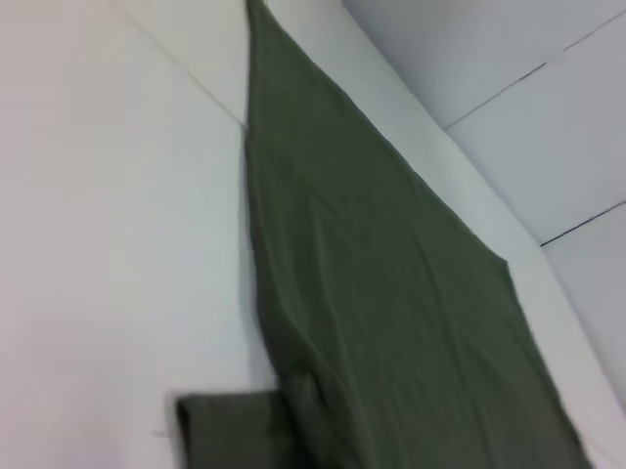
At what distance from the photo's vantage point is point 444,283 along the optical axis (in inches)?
23.13

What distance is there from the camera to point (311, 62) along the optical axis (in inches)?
23.98

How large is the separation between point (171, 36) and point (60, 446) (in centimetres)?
29.3

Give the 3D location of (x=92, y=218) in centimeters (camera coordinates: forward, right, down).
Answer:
(25.1, -9.0, -0.8)

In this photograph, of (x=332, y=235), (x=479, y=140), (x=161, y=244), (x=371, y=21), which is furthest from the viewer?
(x=479, y=140)

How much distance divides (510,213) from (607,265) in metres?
0.210

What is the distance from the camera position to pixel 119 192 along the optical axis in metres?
0.275

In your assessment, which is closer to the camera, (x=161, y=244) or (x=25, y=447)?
(x=25, y=447)

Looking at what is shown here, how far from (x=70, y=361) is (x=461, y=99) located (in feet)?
3.111

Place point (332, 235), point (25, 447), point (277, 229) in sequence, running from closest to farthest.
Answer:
point (25, 447) < point (277, 229) < point (332, 235)

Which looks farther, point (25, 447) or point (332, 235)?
point (332, 235)

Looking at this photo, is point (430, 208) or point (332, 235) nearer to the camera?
point (332, 235)

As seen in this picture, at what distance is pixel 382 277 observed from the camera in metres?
0.473

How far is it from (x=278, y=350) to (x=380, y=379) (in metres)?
0.103

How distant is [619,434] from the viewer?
881mm

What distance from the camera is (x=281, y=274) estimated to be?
338 millimetres

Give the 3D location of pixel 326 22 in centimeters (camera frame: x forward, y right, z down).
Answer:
(76.3, 2.5, -27.5)

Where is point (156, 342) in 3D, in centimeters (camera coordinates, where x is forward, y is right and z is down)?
(24.3, -6.1, 4.2)

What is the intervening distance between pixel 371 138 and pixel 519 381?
0.295 meters

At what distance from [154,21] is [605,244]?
3.499 feet

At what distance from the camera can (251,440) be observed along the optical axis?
0.255 m

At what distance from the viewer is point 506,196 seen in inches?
46.85

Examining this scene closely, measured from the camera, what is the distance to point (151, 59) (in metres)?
0.363
